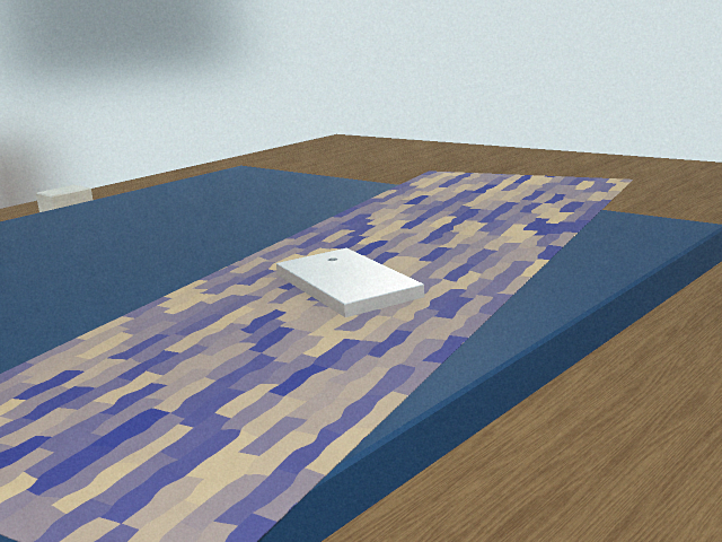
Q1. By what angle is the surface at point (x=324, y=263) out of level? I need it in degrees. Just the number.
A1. 1

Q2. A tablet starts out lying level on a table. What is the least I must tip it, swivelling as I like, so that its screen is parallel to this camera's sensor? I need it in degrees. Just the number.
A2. 72

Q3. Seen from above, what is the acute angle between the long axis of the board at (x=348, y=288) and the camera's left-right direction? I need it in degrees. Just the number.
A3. 61

